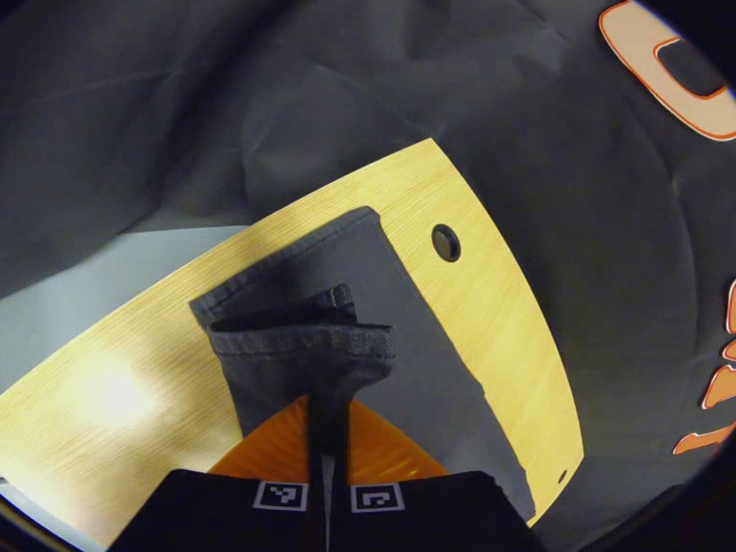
camera depth of pixel column 513, row 174: 45.3 centimetres
camera depth of pixel column 536, row 384: 47.2 centimetres
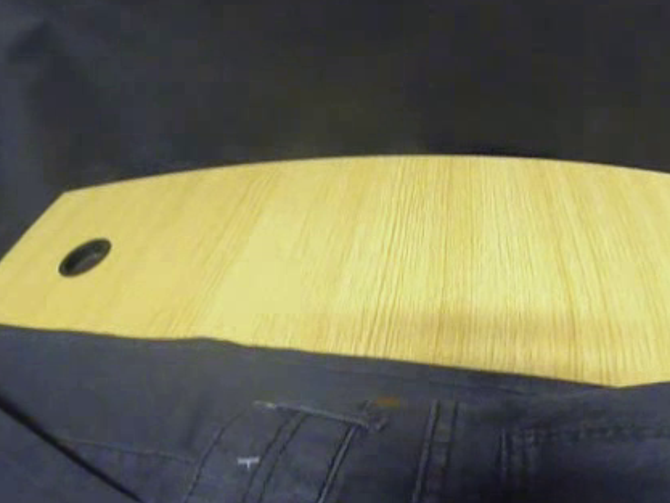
camera depth of the tabletop @ column 531, row 249: 33.8 centimetres
camera depth of pixel column 259, row 365: 26.3 centimetres
